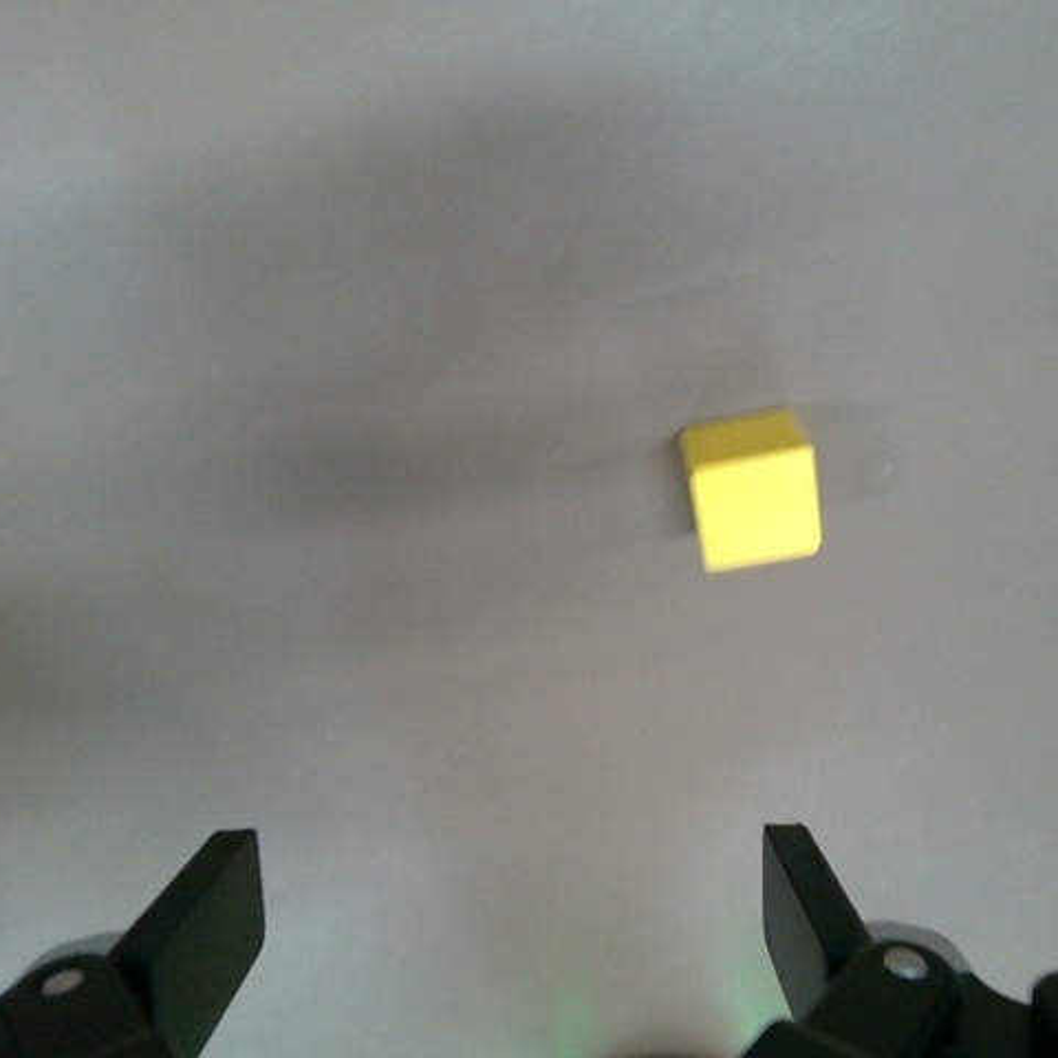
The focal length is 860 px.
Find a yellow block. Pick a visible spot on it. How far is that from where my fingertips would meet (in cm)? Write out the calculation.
Where the fingertips would meet: pixel (513, 843), depth: about 16.4 cm
Yellow block: pixel (752, 472), depth: about 35.5 cm
Ahead = object depth - fingertip depth = 35.5 - 16.4 = 19.1 cm
Right of the fingertips: about 8.7 cm
Down from the fingertips: about -8.5 cm
Straight-line distance = sqrt(ahead^2 + right^2 + down^2) = sqrt(19.1^2 + 8.7^2 + (-8.5)^2) = 22.6 cm
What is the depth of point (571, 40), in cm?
31.9
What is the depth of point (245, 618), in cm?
45.0
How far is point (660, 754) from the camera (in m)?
0.487
